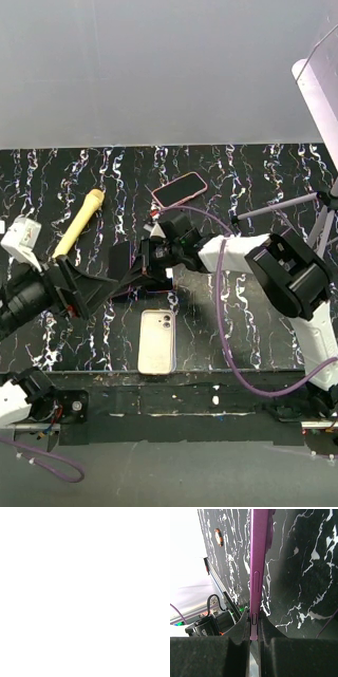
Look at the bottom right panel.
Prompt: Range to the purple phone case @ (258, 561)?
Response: Approximately 3 inches.

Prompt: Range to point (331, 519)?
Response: Approximately 3 inches.

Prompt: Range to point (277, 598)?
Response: Approximately 7 inches.

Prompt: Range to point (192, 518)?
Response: Approximately 19 inches.

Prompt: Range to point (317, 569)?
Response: Approximately 4 inches.

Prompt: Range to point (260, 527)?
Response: Approximately 3 inches.

